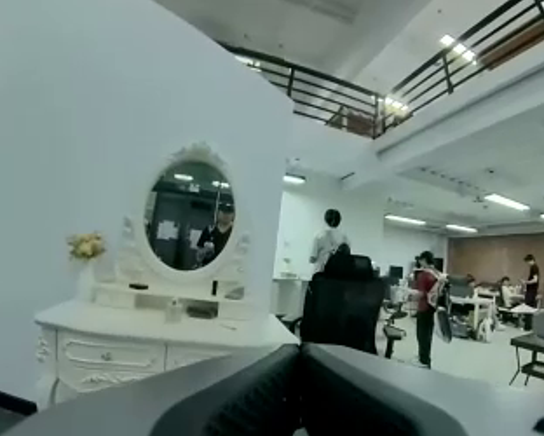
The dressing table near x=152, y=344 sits 90.4 cm from the camera.
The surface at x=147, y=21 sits 139.6 cm from the camera.
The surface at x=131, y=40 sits 135.8 cm from the camera.
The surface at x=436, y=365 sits 289.0 cm from the camera.
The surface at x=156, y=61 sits 139.7 cm from the camera.
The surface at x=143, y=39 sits 138.3 cm from the camera.
